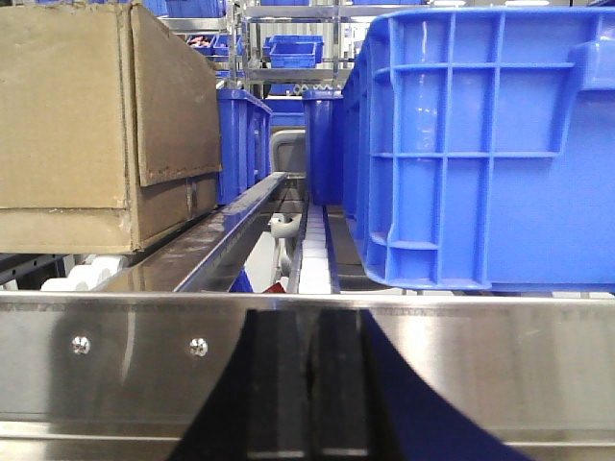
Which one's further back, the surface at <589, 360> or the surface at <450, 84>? the surface at <450, 84>
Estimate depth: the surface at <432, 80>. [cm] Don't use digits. twenty-seven centimetres
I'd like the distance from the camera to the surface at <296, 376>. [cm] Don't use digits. nine centimetres
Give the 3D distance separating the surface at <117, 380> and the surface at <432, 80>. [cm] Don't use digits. twenty-three centimetres
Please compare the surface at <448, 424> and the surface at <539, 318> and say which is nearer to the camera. the surface at <448, 424>
